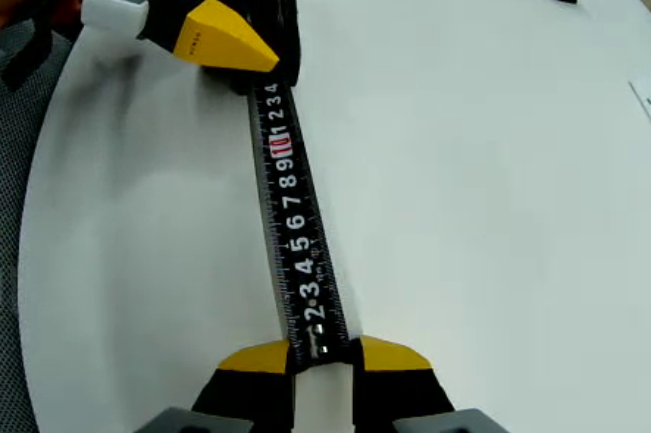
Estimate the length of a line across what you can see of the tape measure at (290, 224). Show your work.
Actual span ≈ 2.3 cm
Edge pixels: (266, 229), (321, 218)
Span in the image = √((321 − 266)² + (229 − 218)²) = 56 px
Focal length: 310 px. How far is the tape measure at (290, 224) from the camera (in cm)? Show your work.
Distance from the camera = focal length × actual span ÷ span in the image = 310 × 2.3 ÷ 56 = 12.7 cm
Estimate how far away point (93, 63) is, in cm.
19.4
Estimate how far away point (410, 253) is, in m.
0.138
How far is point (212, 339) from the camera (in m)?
0.123
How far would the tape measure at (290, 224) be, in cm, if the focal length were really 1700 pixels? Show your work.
Distance from the camera = focal length × actual span ÷ span in the image = 1700 × 2.3 ÷ 56 = 69.8 cm
